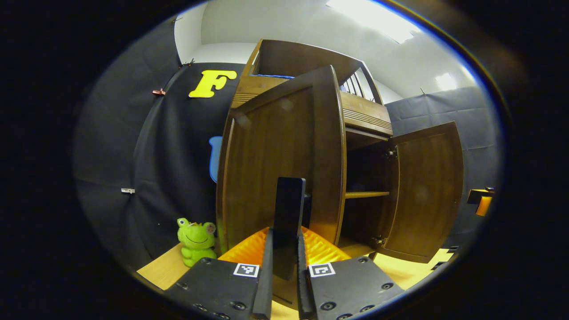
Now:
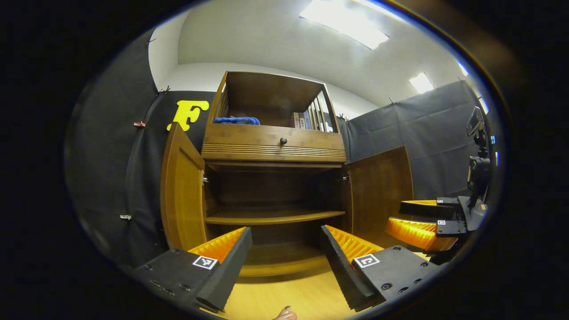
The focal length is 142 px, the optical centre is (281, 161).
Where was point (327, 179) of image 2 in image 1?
[368, 156]
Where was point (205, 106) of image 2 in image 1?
[233, 76]
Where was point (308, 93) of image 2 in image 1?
[347, 65]
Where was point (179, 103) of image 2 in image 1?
[205, 72]
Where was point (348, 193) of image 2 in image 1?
[394, 170]
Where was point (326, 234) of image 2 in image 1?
on the gripper
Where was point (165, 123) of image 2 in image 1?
[187, 91]
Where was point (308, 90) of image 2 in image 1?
[347, 62]
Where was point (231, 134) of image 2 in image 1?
[269, 86]
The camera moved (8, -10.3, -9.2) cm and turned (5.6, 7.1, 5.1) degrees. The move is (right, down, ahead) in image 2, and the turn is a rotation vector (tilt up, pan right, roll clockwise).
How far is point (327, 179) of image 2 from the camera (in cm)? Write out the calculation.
Match in image 1: (368, 156)
Lens distortion: too large to triangulate
Estimated depth ≈ 68.0 cm
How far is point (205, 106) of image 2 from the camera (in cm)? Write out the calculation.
Match in image 1: (233, 76)
Lens distortion: too large to triangulate
Estimated depth ≈ 91.9 cm
